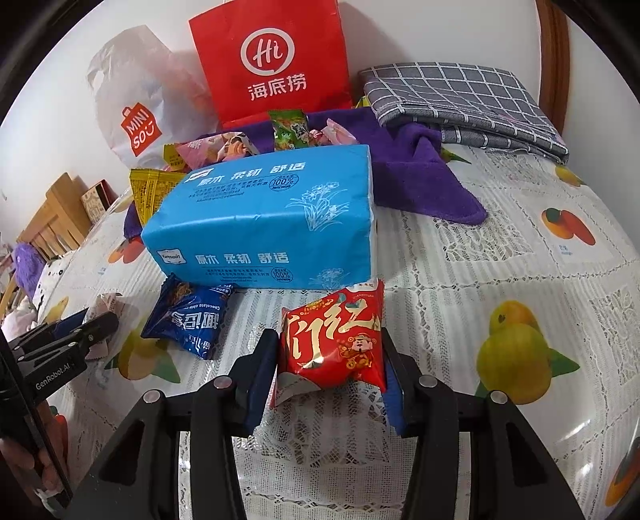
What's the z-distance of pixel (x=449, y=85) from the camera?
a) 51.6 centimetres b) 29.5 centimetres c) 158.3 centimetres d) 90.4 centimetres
b)
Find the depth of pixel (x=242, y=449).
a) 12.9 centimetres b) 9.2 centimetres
b)
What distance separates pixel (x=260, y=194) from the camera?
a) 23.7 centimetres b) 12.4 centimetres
b)
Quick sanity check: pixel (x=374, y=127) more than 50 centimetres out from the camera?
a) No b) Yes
a)
